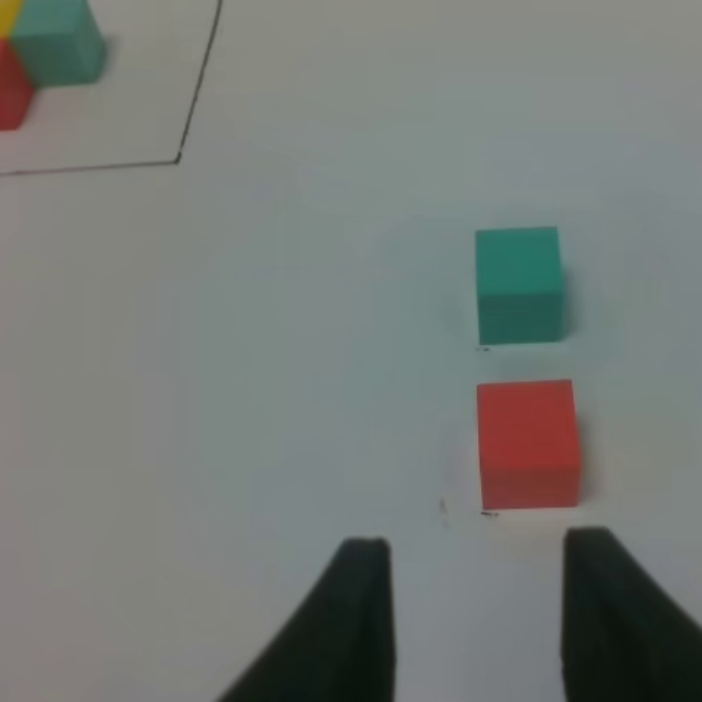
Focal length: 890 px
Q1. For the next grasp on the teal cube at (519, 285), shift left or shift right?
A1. right

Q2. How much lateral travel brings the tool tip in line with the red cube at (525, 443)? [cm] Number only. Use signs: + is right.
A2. +3.8

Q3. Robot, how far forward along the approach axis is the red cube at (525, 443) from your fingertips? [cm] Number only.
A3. 21.0

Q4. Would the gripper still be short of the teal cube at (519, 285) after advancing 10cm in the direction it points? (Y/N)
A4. Y

